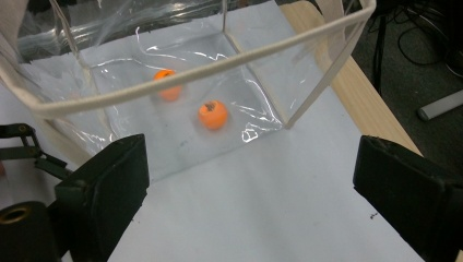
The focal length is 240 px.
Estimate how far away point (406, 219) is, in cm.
7.2
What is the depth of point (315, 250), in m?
0.306
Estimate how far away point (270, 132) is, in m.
0.357
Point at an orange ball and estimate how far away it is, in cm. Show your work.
Location: (213, 112)
Endpoints: (203, 104), (223, 124)
Size in pixels = √((223 − 203)² + (124 − 104)²) = 28 px
Actual size ≈ 4.3 cm
Distance from the camera = focal length × actual size / size in pixels = 240 × 4.3 / 28 = 36.9 cm
